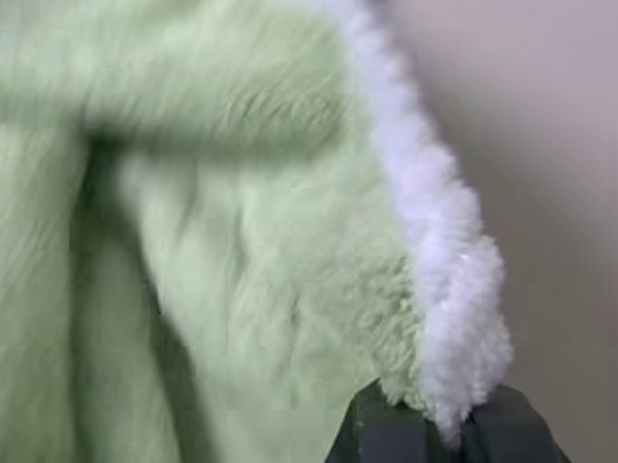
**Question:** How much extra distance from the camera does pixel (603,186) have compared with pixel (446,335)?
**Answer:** ~8.8 cm

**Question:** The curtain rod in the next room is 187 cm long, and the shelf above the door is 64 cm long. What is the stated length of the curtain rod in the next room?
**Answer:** The curtain rod is stated to be 187 cm long.

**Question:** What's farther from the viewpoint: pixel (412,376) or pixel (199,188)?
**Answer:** pixel (199,188)

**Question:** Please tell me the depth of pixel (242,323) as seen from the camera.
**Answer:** ~12.1 cm

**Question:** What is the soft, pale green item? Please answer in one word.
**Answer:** Cloth

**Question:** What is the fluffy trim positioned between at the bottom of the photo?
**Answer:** The trim is positioned between the two dark jaws of the gripper.

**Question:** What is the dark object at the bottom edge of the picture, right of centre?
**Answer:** It is the gripper.

